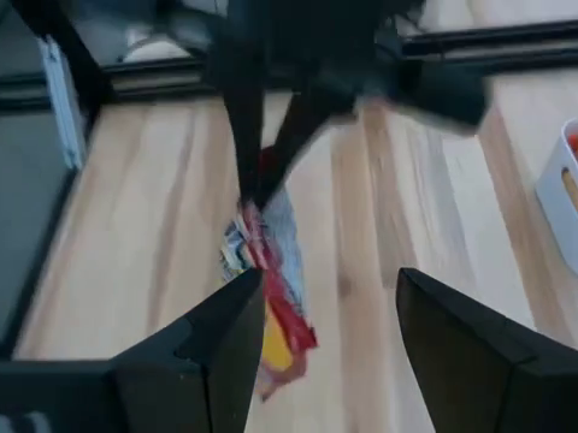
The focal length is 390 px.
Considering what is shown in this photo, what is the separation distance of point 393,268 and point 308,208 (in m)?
0.114

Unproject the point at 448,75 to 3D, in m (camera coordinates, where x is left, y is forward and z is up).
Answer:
(-0.081, 0.195, 0.072)

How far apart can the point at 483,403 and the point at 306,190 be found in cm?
39.3

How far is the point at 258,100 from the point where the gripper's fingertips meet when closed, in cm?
11.3

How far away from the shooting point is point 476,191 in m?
0.423

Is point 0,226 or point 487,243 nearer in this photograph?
point 487,243

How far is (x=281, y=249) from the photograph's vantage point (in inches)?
8.35

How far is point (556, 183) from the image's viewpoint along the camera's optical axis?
37.1 cm

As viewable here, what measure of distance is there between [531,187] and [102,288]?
47.7cm

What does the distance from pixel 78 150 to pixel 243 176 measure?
38.5 centimetres

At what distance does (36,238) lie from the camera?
458 millimetres

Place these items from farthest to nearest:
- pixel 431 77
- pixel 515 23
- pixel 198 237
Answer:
pixel 515 23
pixel 198 237
pixel 431 77

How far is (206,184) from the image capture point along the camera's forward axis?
18.52 inches

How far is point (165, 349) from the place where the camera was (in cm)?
6.2

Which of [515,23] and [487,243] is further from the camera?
[515,23]

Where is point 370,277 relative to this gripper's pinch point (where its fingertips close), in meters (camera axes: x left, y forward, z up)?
(-0.069, 0.280, -0.042)

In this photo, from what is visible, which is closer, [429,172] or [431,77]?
[431,77]

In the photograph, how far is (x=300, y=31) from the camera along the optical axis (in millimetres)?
169

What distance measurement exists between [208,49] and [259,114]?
0.038m

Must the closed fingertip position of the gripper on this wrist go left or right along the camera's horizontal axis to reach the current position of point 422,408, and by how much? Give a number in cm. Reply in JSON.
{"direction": "right", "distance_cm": 10.0}

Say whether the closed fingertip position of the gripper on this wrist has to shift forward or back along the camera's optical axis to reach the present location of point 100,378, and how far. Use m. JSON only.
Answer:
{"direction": "back", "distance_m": 0.074}

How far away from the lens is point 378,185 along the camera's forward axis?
443 millimetres

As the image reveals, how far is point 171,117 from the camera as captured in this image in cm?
53.6

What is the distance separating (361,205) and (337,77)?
265mm

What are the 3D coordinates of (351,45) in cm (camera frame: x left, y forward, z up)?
(-2.8, 17.1, 7.6)

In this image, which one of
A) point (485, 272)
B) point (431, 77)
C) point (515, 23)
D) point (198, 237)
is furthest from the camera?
point (515, 23)

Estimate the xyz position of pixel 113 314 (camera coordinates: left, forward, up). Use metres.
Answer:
(0.179, 0.399, -0.100)
